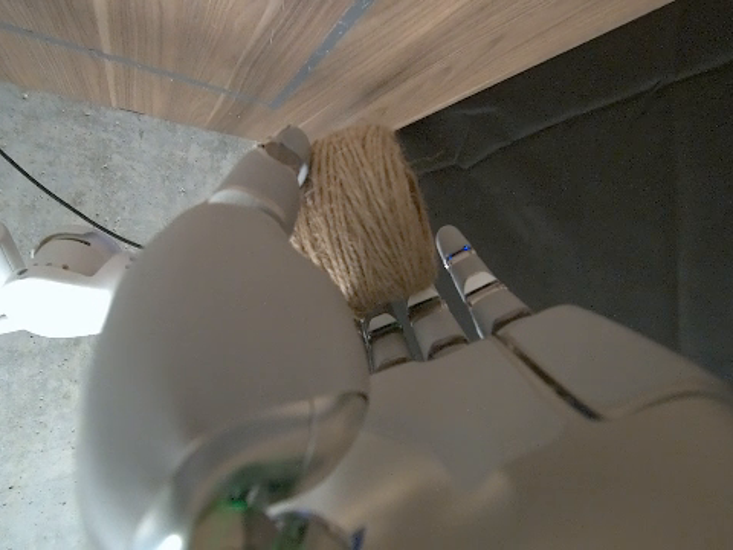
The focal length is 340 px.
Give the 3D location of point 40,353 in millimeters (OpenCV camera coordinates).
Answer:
(-639, 142, 629)

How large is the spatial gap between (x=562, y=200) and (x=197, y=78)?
58.3cm

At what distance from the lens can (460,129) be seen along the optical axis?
2.007ft

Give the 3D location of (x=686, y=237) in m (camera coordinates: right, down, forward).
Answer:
(0.313, -0.033, 0.351)

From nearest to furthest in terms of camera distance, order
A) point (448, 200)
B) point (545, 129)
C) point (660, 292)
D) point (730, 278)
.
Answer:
point (730, 278)
point (660, 292)
point (545, 129)
point (448, 200)

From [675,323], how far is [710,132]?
0.554ft

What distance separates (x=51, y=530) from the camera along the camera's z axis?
2.123 feet

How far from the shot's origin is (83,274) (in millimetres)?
282

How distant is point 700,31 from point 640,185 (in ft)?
0.442

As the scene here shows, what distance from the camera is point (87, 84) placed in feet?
1.941

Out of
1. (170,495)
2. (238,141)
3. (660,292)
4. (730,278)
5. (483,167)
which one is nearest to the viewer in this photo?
(170,495)

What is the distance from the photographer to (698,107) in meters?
0.347

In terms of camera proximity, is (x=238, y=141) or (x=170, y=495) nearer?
(x=170, y=495)

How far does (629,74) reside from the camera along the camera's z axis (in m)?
0.397

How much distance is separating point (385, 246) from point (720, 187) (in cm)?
38.9

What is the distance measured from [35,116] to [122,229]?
22.9 centimetres

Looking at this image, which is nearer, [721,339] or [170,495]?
[170,495]

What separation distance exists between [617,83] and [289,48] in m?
0.406

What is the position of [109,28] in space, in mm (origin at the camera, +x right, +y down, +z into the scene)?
(-340, -298, 438)

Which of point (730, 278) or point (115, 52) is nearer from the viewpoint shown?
point (730, 278)

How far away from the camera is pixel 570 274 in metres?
0.444

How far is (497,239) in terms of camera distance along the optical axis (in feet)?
1.780

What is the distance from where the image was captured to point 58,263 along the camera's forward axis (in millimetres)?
280
